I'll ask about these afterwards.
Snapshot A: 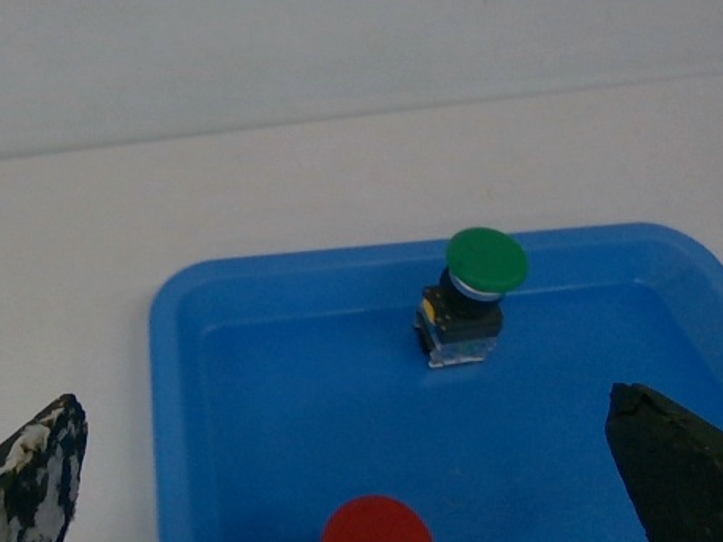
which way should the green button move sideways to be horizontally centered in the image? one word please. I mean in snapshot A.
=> left
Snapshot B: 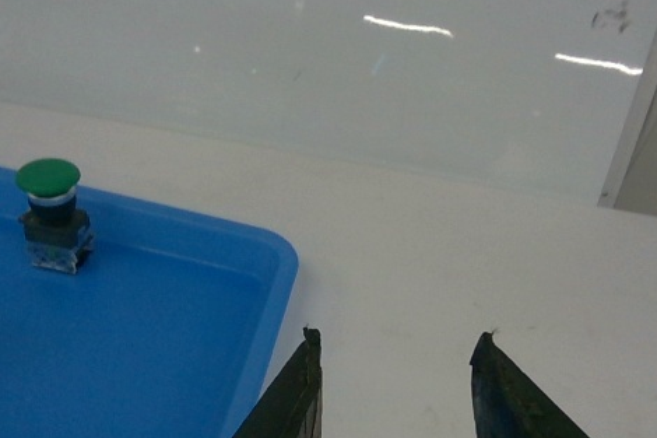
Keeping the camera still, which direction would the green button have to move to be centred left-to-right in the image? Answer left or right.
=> right
